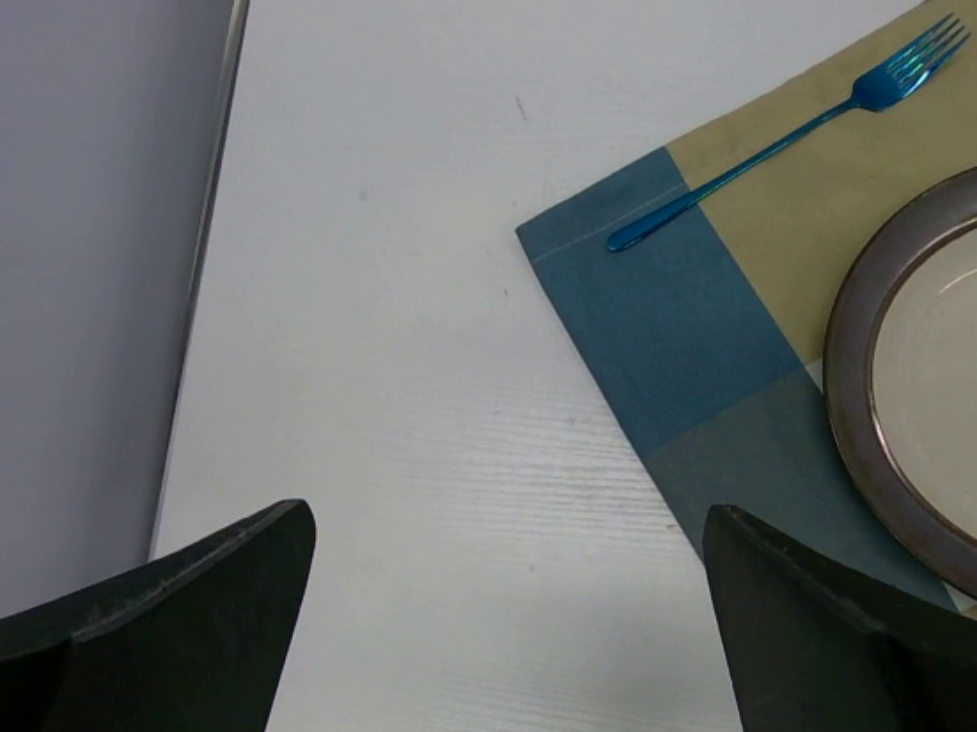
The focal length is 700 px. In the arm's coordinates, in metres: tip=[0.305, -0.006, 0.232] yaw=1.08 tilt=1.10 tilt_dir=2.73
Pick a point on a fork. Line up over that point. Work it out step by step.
Fork: pixel (892, 80)
Going straight down, the gripper lands at: (582, 557)
Error right in the picture ≈ 0.171 m
Error up in the picture ≈ 0.253 m
Picture right, in the arm's axes = (cos(yaw), sin(yaw)) = (cos(1.08), sin(1.08)) = (0.471, 0.882)
Picture up, in the arm's axes = (-sin(yaw), cos(yaw)) = (-0.882, 0.471)
Move = error right * picture right + error up * picture up = 0.171 * (0.471, 0.882) + 0.253 * (-0.882, 0.471) = (-0.143, 0.270) m
New position = tip + move = (0.305, -0.006) + (-0.143, 0.270) = (0.162, 0.264) m
Length of the move = sqrt((-0.143)^2 + 0.270^2) = 0.306 m
Lined up already (within 0.02 m)? 0.306 >= 0.02, so no
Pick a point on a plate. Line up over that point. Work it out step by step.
Plate: pixel (969, 341)
Going straight down, the gripper lands at: (582, 557)
Error right in the picture ≈ 0.191 m
Error up in the picture ≈ 0.103 m
Picture right, in the arm's axes = (cos(yaw), sin(yaw)) = (cos(1.08), sin(1.08)) = (0.471, 0.882)
Picture up, in the arm's axes = (-sin(yaw), cos(yaw)) = (-0.882, 0.471)
Move = error right * picture right + error up * picture up = 0.191 * (0.471, 0.882) + 0.103 * (-0.882, 0.471) = (-0.001, 0.217) m
New position = tip + move = (0.305, -0.006) + (-0.001, 0.217) = (0.304, 0.211) m
Length of the move = sqrt((-0.001)^2 + 0.217^2) = 0.217 m
Lined up already (within 0.02 m)? 0.217 >= 0.02, so no
